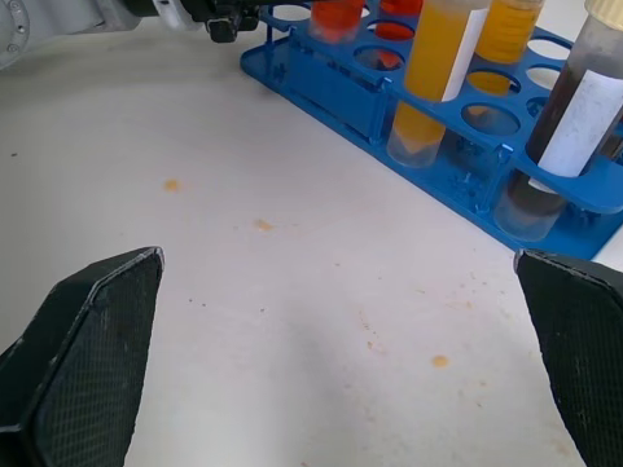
**Question:** So is the spot at pixel [92, 65] further from the camera than 80 centimeters, would you say? (Y/N)
**Answer:** N

**Question:** Could you check if the spot at pixel [411, 117] is closer to the camera than 40 centimeters? (Y/N)
**Answer:** Y

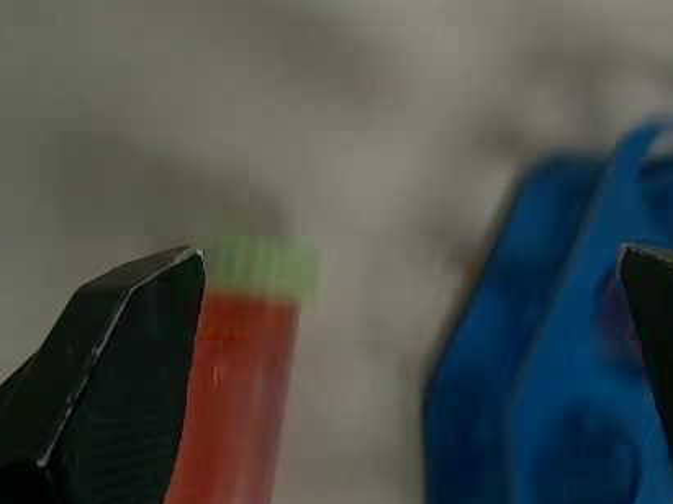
**Question:** So is the spot at pixel [136, 349] further from the camera than 10 centimeters, would you say? (Y/N)
**Answer:** N

**Question:** Could you check if the spot at pixel [153, 367] is closer to the camera than 20 centimeters? (Y/N)
**Answer:** Y

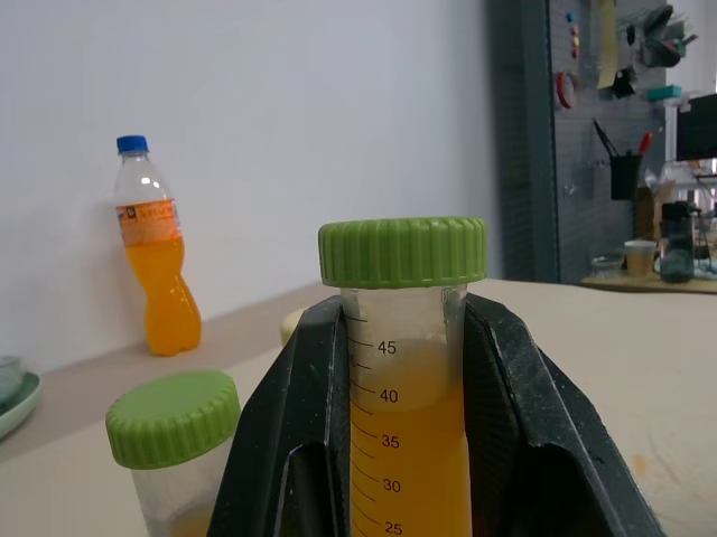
**Question:** So is the spot at pixel [366, 295] further from the camera than 4 centimeters, would you say? (Y/N)
**Answer:** Y

**Question:** Could you check if the spot at pixel [361, 332] is closer to the camera than 4 centimeters? (Y/N)
**Answer:** N

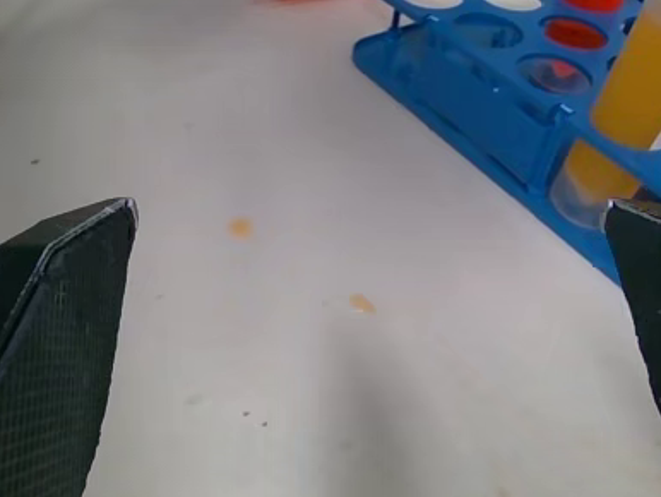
**Question:** So is the spot at pixel [398, 161] further from the camera than 20 centimeters, would you say? (Y/N)
**Answer:** Y

**Question:** Could you check if the spot at pixel [295, 288] is closer to the camera than 40 centimeters? (Y/N)
**Answer:** Y

